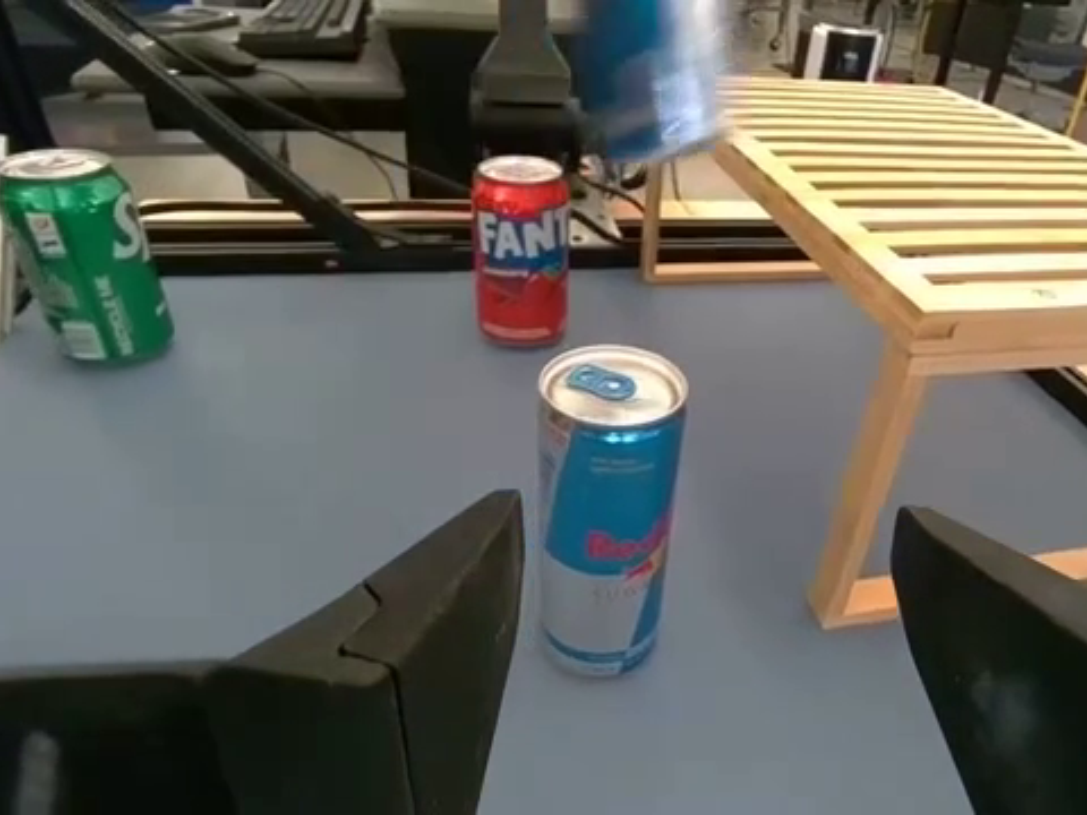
The slim blue-and-silver can has a width of 49mm.
